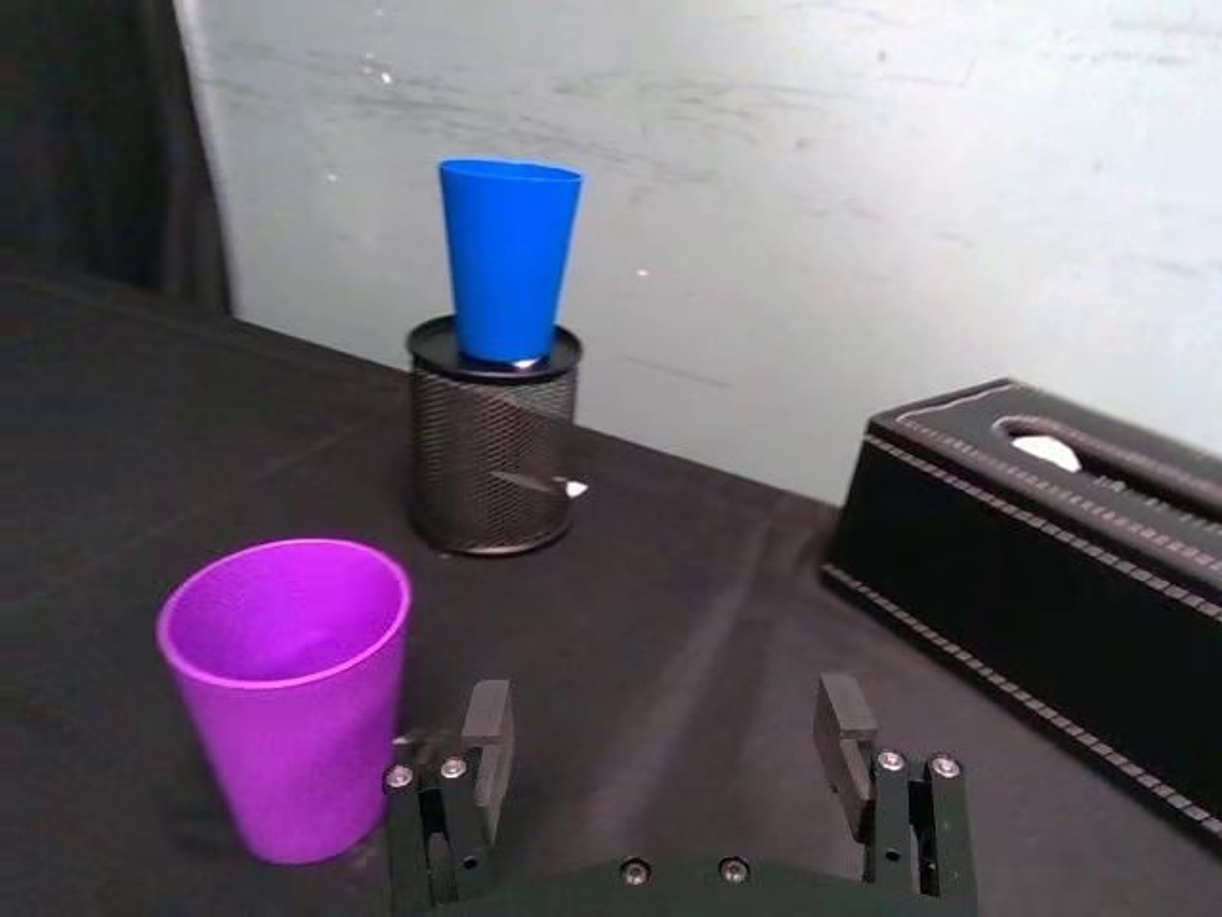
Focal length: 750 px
The depth of the purple cup is 18 cm.
A ruler laid along the purple cup would read about 9 cm.
